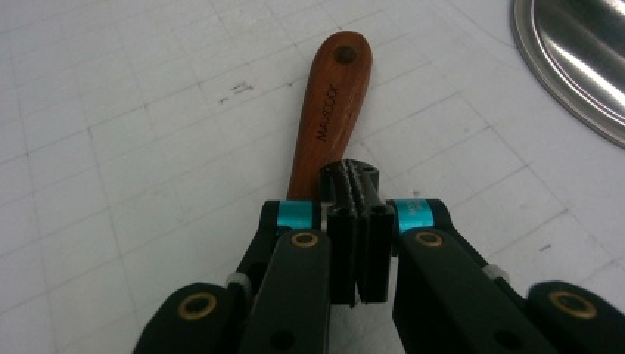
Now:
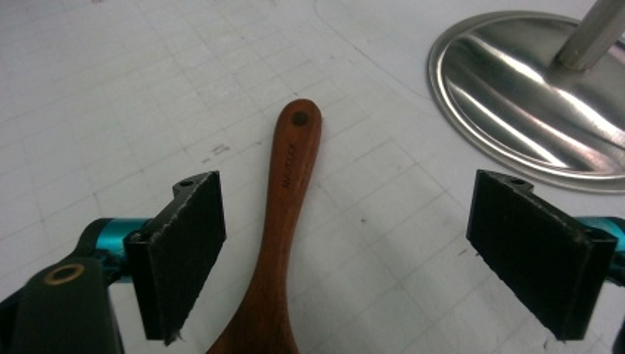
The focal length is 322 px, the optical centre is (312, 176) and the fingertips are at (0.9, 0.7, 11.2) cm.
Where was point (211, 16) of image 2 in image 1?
out of view
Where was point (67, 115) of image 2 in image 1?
[64, 34]
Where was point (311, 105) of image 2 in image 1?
[360, 39]
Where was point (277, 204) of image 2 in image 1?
[309, 160]
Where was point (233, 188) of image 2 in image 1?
[254, 136]
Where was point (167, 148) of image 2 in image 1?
[178, 81]
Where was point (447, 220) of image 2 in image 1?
[526, 203]
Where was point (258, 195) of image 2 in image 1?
[284, 148]
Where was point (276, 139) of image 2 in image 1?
[312, 80]
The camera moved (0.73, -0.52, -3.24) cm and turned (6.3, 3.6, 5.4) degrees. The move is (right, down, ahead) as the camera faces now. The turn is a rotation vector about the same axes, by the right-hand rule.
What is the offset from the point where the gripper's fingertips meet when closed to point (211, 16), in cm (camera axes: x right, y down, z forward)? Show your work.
Match in image 1: out of view, so can't triangulate
Depth ≈ 23.7 cm
Right of the camera = (x - centre x) × depth / focal length = (211 - 312) × 23.7 / 322 = -7.4 cm
Down from the camera = (y - centre y) × depth / focal length = (16 - 176) × 23.7 / 322 = -11.8 cm
From the fingertips = (right, down, depth) - fingertips = (-7.4, -11.8, 23.7) - (0.9, 0.7, 11.2) = (-8.3, -12.5, 12.5) cm
Between the fingers? no
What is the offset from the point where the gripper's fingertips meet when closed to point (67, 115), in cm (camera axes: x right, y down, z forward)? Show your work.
Match in image 1: (64, 34)
Lens distortion: small
Without the rotation = (64, 34) rotated by (-6.3, -3.6, -5.4) degrees = (30, 93)
Shift in x = 30 - 67 = -37 px
Pixels from centre = 30 - 312 = -282 px
Depth = (focal length × move right - pixels from centre × move ahead) / shift = (322 × 0.73 - (-282) × (-3.24)) / (-37) = (235.06 - 913.68) / (-37) = -678.62 / (-37) = 18.3 cm
Right of the camera ≈ -14.1 cm
Down from the camera ≈ -3.5 cm
From the fingertips = (right, down, depth) - fingertips = (-14.1, -3.5, 18.3) - (0.9, 0.7, 11.2) = (-15.0, -4.2, 7.1) cm
Between the fingers? no
